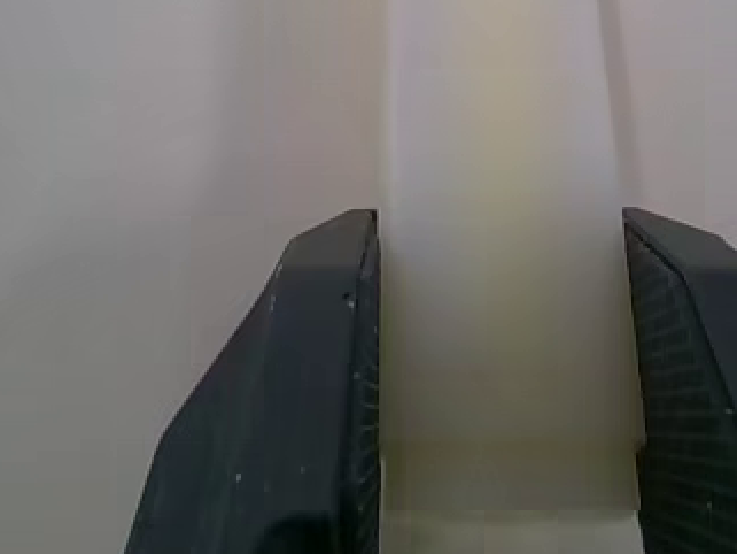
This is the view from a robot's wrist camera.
Question: How far does the camera sit from pixel column 593, row 451? (in mm)
Answer: 79

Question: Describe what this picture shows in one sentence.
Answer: Two dark gripper fingers sit on either side of a pale, smooth, slightly yellowish object, against a plain light background.

Question: Would you say the point located at column 487, row 86 lies more than 70 millimetres from where the camera is? (Y/N)
Answer: Y.

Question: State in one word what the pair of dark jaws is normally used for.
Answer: Gripping

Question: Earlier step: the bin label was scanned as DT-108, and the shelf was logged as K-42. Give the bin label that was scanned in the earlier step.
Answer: The scanned bin label was DT-108.

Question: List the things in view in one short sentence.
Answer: Two black gripper fingers, a pale off-white object between them and a plain light surface are in view.

